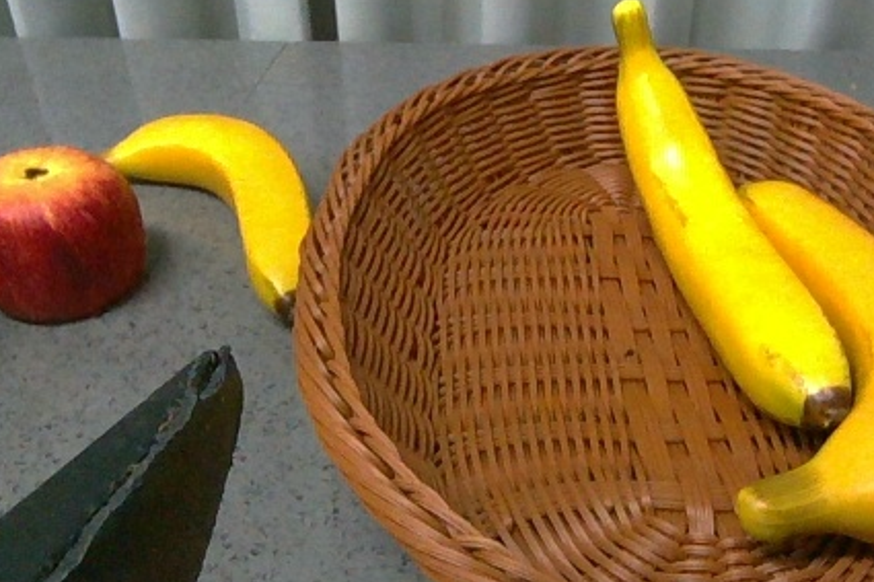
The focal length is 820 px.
You point straight at the curved banana seen at (860,490) after moving 9.7 cm right and 11.7 cm down.
Of the wicker basket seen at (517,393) and the red apple, the fingers are closer to the wicker basket.
The forward distance from the fingertips along the gripper's pointing direction to the curved banana seen at (860,490) is 7.7 cm.
